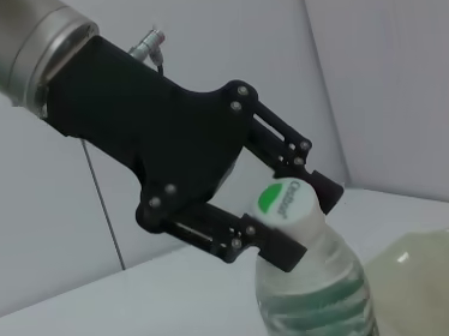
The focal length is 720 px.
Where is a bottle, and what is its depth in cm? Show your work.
Pixel: (316, 310)
Endpoints: (263, 319), (367, 289)
Apparent size = √((367 − 263)² + (319 − 289)²) = 108 px
Real size ≈ 6.3 cm
Depth = focal length × real size / apparent size = 720 × 6.3 / 108 = 42.0 cm
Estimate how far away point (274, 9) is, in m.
0.955
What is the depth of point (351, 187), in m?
1.002
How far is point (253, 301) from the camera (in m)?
0.690
